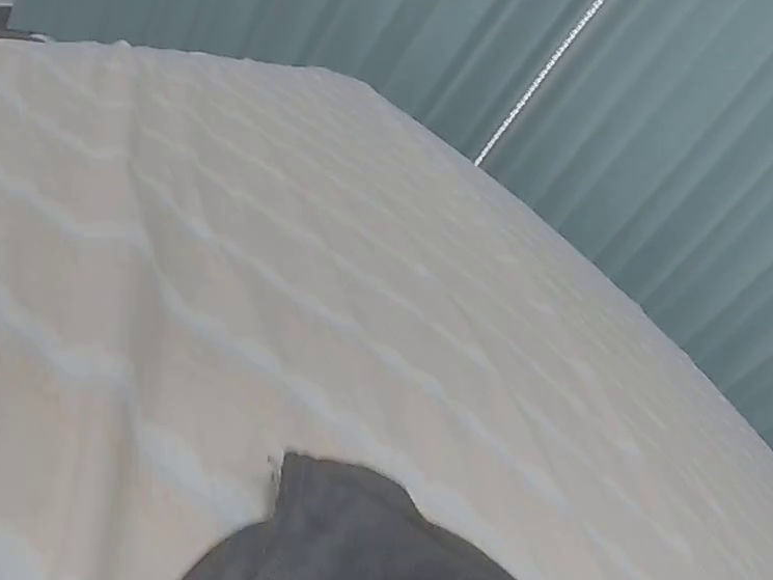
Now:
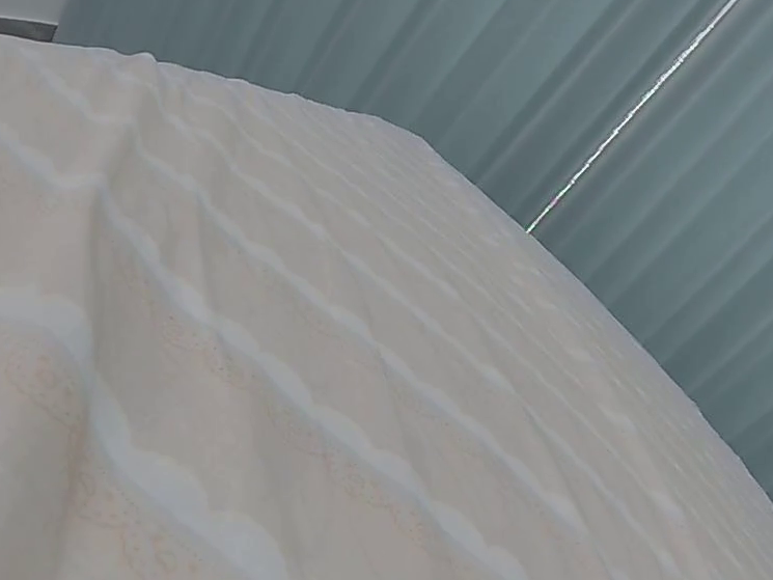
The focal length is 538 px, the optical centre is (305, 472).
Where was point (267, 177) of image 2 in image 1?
[236, 138]
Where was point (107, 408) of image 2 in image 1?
[164, 287]
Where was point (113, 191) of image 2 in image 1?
[133, 160]
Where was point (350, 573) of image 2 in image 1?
[317, 373]
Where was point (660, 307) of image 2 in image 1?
[609, 220]
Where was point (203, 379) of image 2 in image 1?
[216, 272]
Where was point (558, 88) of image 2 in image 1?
[496, 23]
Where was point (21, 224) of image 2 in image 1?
[80, 187]
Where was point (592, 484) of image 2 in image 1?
[508, 345]
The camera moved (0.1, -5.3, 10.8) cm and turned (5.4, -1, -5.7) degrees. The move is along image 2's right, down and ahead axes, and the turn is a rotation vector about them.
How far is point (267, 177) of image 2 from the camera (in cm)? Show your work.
Match in image 1: (236, 138)
Lens distortion: too large to triangulate
Estimated depth ≈ 33.7 cm
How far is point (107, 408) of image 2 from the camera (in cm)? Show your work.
Match in image 1: (164, 287)
Lens distortion: too large to triangulate
Estimated depth ≈ 14.8 cm
